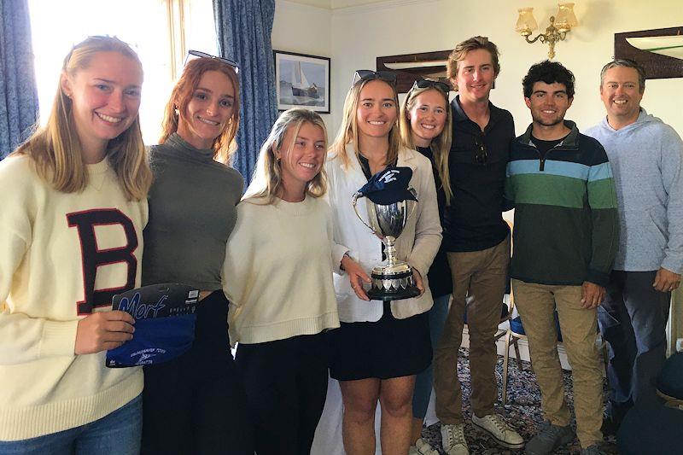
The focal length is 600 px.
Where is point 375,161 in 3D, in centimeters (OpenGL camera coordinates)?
(12, 23, -209)

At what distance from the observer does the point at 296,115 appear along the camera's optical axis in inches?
73.6

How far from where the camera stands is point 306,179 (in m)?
1.86

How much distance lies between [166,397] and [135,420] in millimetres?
110

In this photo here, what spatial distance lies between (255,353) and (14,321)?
0.71 metres

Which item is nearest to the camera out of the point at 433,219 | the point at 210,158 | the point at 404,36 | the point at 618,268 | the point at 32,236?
the point at 32,236

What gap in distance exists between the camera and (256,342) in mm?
1732

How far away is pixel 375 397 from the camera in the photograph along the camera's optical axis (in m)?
2.08

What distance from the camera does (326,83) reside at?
5.35 metres

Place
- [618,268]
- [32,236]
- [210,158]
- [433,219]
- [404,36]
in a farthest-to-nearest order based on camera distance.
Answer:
1. [404,36]
2. [618,268]
3. [433,219]
4. [210,158]
5. [32,236]

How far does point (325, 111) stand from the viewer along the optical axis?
17.6 feet

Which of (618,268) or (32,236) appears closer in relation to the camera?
(32,236)

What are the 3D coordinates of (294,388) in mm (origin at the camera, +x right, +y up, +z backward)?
(-136, -473, -1743)

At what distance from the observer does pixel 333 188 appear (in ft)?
6.71

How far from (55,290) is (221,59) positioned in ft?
2.73

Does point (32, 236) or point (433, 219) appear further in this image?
point (433, 219)

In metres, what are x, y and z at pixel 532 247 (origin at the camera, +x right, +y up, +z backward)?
(0.79, -0.08, -2.47)

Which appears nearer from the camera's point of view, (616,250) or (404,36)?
(616,250)

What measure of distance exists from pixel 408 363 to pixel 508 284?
1708 mm

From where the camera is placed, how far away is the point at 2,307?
121 centimetres

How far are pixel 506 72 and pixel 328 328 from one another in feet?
10.8

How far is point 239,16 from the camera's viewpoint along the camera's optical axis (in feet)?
14.7

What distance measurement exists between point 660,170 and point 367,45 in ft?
10.6
